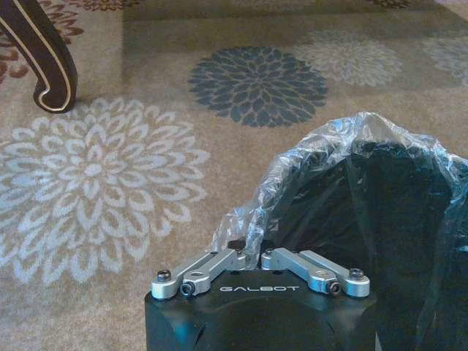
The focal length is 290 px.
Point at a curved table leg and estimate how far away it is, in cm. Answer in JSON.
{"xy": [44, 59], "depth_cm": 56.3}
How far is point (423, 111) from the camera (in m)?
0.753
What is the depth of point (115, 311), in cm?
41.3
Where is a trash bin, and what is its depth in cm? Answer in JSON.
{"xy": [380, 234], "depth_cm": 23.3}
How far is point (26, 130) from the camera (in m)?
0.617
